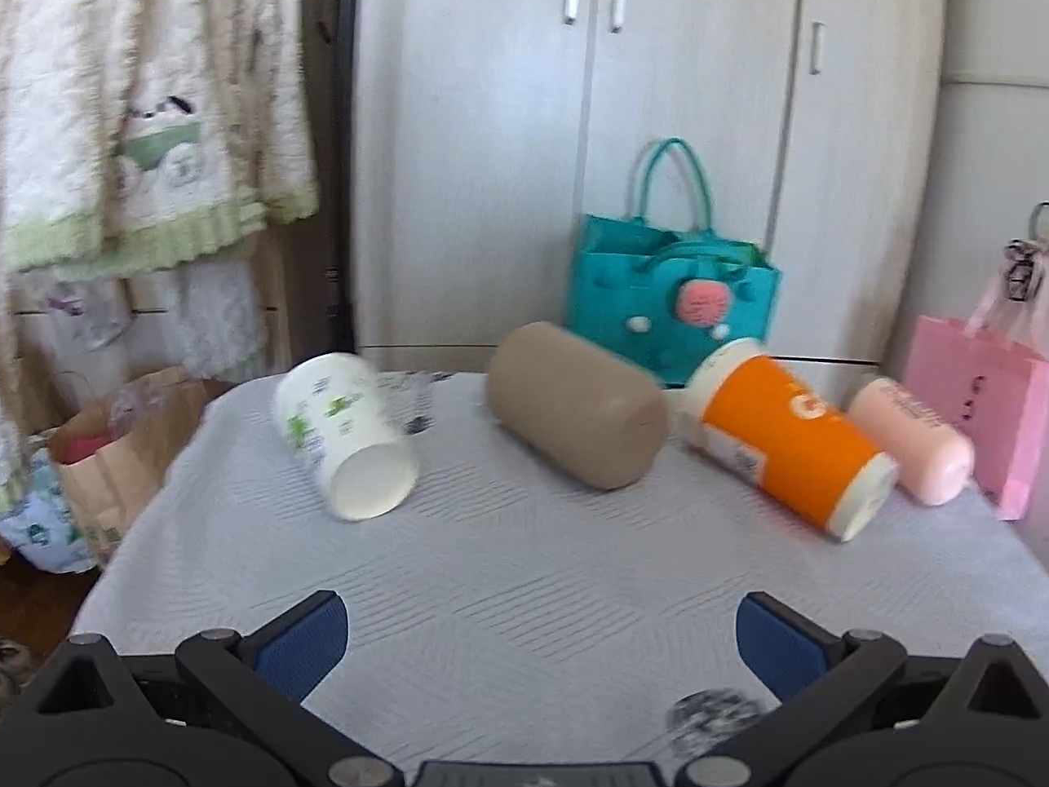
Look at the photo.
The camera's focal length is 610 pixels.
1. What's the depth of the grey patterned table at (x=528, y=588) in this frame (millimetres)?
298 mm
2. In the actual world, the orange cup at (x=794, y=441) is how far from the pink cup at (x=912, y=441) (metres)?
0.124 m
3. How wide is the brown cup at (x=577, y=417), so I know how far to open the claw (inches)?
3.0 in
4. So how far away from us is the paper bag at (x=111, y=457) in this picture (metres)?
0.784 m
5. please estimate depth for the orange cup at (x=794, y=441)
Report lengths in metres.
0.347 m
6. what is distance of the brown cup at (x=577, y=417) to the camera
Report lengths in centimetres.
34.7 cm
